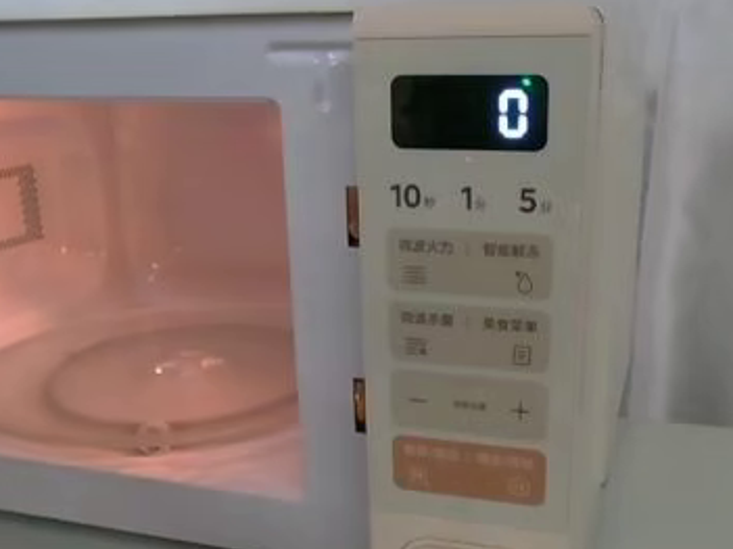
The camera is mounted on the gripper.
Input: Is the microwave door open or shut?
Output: Open
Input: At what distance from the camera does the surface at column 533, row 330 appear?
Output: 0.286 m.
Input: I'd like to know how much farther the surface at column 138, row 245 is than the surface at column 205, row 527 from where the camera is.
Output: 0.290 m.
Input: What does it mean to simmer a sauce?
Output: Cook it gently just below boiling
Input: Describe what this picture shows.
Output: A pale microwave with a lit, empty-looking interior, a round turntable, and a control panel with a small digital display on the right.
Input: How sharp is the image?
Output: Somewhat soft and blurry
